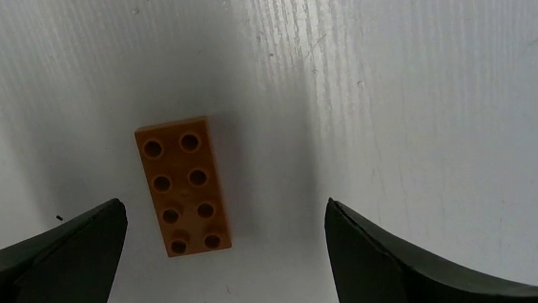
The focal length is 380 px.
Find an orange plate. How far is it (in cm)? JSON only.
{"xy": [175, 150], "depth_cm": 16.3}
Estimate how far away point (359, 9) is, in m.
0.15
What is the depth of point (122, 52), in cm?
15.8
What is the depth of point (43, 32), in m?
0.15
